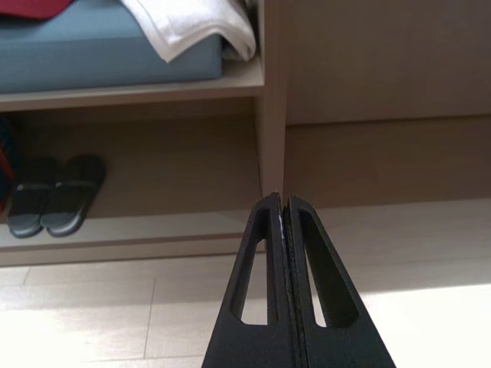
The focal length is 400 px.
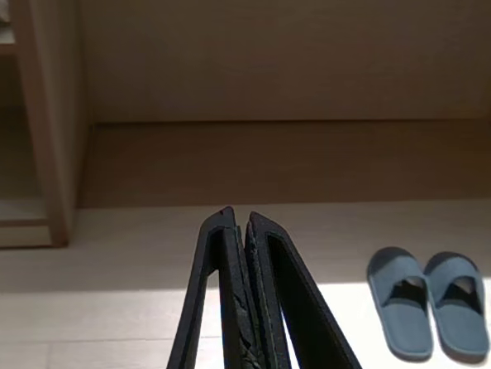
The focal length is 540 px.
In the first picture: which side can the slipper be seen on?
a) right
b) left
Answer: b
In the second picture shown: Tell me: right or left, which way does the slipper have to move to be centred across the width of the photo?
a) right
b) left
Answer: b
